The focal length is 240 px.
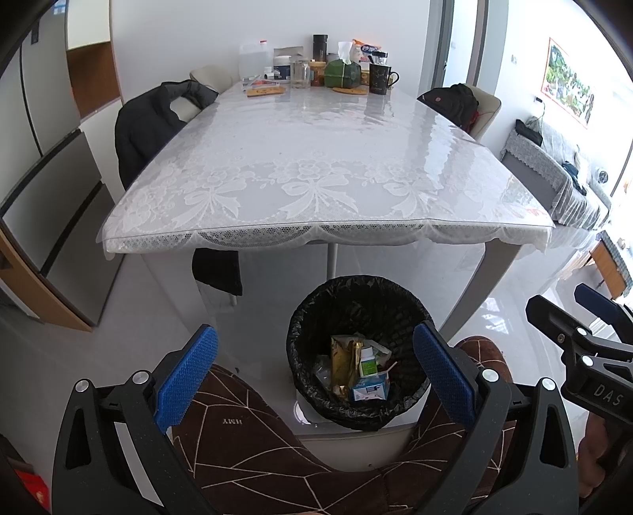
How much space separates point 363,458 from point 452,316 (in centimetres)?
48.1

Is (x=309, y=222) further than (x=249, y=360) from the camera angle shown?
No

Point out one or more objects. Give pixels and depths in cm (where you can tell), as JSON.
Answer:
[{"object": "lace cloth", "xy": [317, 166]}, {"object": "gold wrapper", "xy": [343, 363], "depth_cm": 52.2}, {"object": "black bag", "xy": [301, 317], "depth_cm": 43.3}, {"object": "small green-labelled bottle", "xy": [368, 363], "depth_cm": 49.5}]

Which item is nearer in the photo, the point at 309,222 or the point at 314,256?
the point at 309,222

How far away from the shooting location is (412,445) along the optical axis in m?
0.293

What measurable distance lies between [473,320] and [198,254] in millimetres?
1216

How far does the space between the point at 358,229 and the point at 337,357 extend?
0.368 m

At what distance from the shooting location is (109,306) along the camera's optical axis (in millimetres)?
961

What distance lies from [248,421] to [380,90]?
1.041 metres

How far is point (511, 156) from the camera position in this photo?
1.749 meters

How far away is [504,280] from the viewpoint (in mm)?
1131

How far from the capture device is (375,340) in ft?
1.904

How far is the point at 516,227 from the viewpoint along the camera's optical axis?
0.911 feet

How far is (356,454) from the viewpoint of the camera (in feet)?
1.059

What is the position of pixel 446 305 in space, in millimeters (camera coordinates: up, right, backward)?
(-215, 641, -1042)

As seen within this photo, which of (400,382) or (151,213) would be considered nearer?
(151,213)

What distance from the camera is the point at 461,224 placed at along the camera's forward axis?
27.1cm

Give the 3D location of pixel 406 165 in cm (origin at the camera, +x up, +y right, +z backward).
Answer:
(15.4, 15.1, -35.5)
